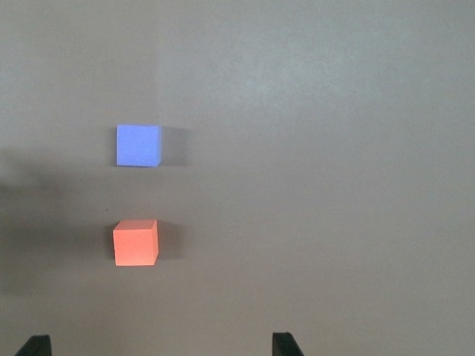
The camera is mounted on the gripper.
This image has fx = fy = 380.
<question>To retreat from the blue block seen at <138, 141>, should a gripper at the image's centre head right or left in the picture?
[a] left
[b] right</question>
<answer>b</answer>
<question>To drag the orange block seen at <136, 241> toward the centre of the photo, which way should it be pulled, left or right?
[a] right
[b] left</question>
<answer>a</answer>
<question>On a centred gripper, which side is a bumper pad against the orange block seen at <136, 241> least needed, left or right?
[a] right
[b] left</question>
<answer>a</answer>
